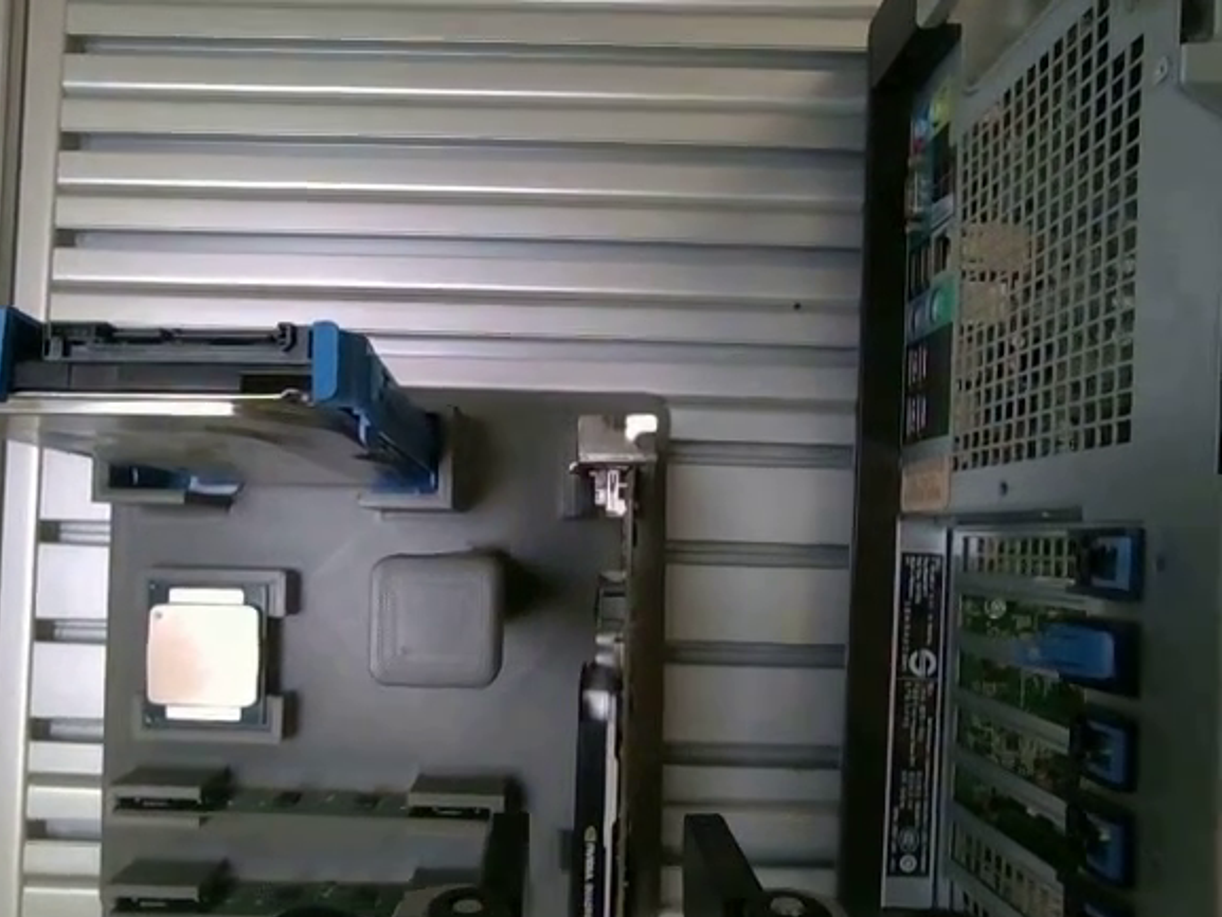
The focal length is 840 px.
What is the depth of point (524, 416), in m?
0.328
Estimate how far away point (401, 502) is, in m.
0.295
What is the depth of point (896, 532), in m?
0.310
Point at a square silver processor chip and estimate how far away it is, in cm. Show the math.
Position in the image: (202, 666)
Endpoints: (204, 604), (204, 721)
Apparent size = 721 − 604 = 117 px
Physical size ≈ 4.3 cm
Depth = focal length × physical size ÷ apparent size = 840 × 4.3 ÷ 117 = 30.9 cm
